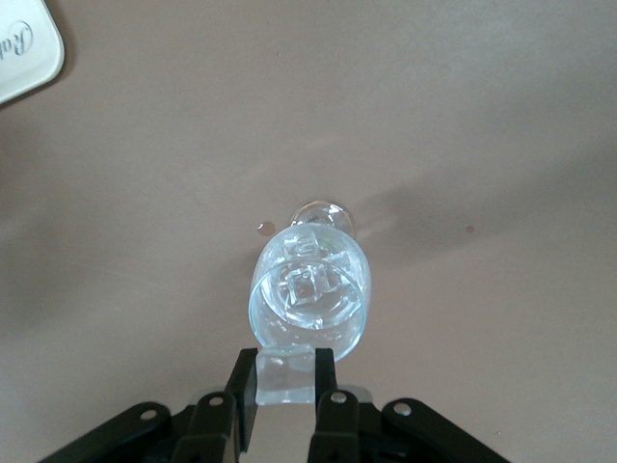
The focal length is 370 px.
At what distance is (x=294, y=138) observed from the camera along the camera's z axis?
37.3 centimetres

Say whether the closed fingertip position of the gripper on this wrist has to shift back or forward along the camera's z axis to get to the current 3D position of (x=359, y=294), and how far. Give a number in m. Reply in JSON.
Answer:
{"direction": "forward", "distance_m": 0.058}

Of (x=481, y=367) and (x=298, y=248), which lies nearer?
(x=298, y=248)

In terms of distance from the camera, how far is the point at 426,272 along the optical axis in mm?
394

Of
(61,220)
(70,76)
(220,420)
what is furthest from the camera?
(61,220)

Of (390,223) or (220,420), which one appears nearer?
(220,420)

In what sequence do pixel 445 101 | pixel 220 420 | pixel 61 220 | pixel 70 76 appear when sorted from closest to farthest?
1. pixel 220 420
2. pixel 445 101
3. pixel 70 76
4. pixel 61 220

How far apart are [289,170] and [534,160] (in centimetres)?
24.0

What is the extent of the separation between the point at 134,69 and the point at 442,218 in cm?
34.5

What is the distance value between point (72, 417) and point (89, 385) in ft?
0.186

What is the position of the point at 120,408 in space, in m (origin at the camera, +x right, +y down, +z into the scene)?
(-0.240, 0.221, 0.466)

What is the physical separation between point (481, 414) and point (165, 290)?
1.281 feet

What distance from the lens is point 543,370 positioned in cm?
40.9

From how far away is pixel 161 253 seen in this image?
413mm

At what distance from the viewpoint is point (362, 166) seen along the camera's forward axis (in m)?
0.374

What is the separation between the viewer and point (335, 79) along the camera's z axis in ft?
1.174

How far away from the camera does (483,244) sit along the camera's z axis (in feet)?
1.254

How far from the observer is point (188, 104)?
374 millimetres

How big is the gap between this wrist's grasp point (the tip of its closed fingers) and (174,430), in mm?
62

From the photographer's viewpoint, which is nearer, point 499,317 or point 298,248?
point 298,248

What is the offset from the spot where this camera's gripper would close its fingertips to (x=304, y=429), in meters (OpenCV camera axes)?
(0.003, 0.179, 0.286)

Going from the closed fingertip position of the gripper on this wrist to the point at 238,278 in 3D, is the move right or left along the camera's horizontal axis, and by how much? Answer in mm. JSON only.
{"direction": "left", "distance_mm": 69}

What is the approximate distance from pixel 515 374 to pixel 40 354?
0.565 metres

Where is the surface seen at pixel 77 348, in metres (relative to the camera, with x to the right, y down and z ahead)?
(-0.284, 0.141, 0.451)

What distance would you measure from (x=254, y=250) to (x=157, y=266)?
114 mm

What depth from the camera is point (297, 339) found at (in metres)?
0.225

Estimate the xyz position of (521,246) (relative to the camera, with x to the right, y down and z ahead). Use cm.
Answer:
(21.5, 1.4, 37.9)
